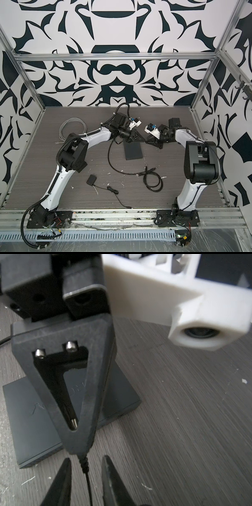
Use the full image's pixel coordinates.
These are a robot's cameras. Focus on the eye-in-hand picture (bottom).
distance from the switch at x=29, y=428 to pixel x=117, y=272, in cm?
16.6cm
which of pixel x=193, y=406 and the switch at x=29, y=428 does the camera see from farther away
Pixel x=193, y=406
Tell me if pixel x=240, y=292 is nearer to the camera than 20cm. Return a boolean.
True
